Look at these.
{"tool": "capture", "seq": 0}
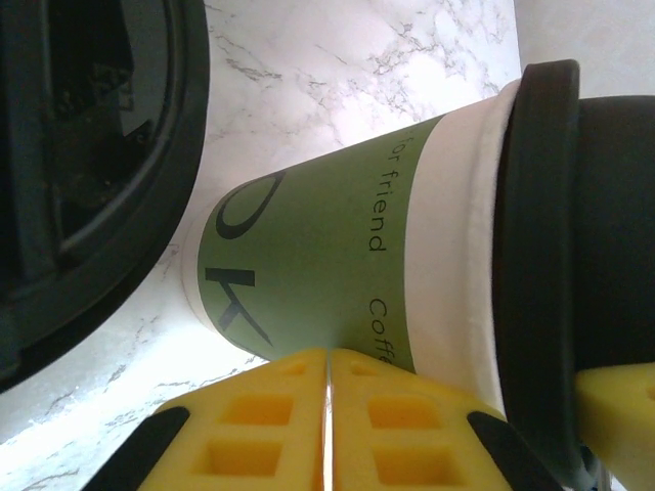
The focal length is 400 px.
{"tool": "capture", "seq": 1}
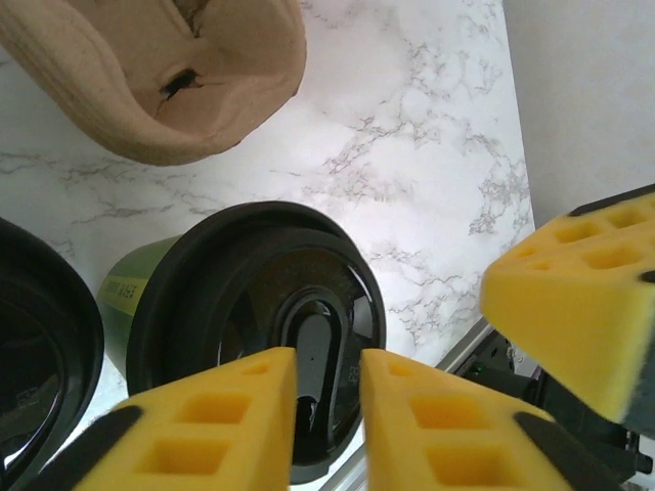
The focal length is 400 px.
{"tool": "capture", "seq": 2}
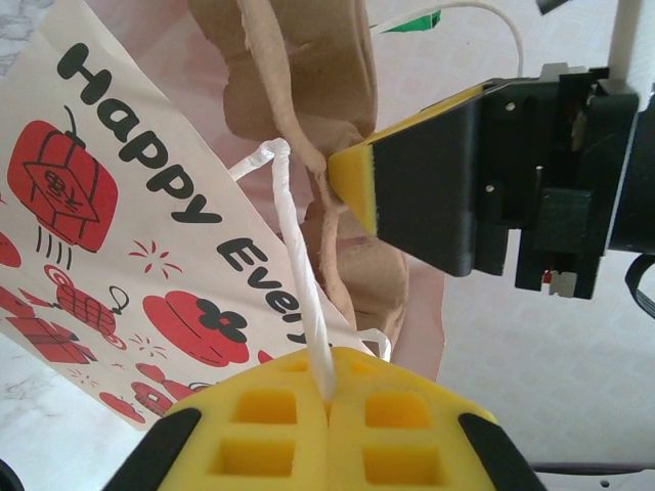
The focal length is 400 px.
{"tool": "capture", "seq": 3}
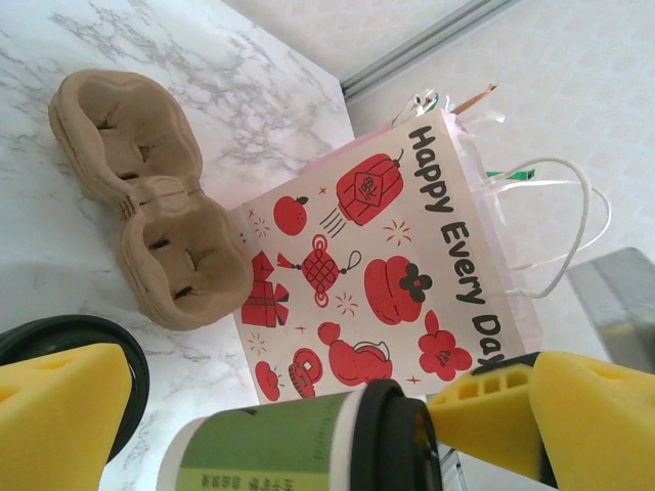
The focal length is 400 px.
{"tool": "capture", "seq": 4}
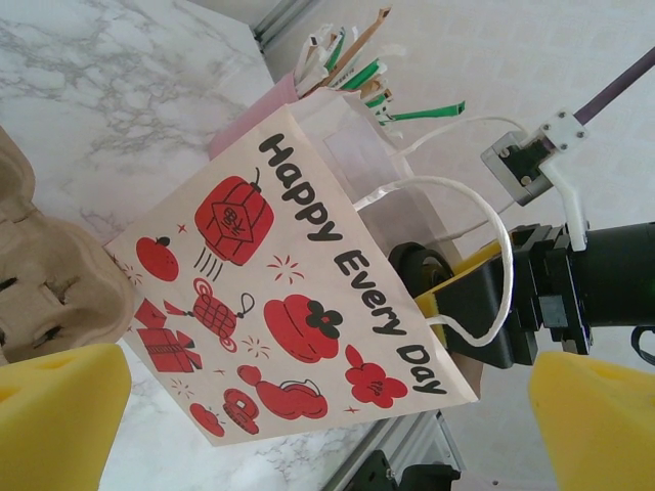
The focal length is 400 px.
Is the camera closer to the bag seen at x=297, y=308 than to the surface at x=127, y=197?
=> Yes.
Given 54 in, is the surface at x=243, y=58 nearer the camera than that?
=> Yes.
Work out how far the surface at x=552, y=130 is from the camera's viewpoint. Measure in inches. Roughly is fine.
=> 8 in.
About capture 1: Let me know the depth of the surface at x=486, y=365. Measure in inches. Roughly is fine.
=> 17 in.
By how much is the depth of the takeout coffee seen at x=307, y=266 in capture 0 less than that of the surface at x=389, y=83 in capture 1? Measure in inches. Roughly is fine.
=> 10 in.
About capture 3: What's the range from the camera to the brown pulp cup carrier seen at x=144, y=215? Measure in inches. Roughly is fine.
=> 12 in.
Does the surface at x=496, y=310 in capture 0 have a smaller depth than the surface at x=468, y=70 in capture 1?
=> Yes.
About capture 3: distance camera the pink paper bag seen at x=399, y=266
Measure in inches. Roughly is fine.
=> 13 in.
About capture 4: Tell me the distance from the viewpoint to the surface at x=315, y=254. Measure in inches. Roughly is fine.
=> 9 in.
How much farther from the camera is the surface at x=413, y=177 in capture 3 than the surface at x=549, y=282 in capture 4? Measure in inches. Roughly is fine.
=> 4 in.
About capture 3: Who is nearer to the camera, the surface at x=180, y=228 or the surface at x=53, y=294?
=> The surface at x=53, y=294.
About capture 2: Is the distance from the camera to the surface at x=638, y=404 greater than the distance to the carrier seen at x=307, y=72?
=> Yes.
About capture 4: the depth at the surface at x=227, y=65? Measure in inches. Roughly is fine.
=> 25 in.
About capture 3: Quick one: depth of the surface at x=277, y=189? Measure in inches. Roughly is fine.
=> 15 in.
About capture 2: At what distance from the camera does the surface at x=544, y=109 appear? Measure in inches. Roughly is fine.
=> 4 in.
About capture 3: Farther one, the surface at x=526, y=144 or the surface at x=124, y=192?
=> The surface at x=526, y=144.
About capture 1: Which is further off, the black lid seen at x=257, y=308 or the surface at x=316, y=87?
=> The surface at x=316, y=87.
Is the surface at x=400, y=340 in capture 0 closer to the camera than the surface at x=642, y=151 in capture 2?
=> Yes.
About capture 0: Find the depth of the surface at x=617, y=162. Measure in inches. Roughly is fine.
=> 3 in.
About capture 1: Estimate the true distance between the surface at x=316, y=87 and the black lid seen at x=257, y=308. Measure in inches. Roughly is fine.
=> 9 in.
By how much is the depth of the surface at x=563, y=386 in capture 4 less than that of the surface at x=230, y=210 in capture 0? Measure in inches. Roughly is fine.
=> 2 in.
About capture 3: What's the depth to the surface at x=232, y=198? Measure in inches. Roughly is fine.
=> 19 in.
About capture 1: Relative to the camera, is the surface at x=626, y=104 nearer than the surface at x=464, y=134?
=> No.
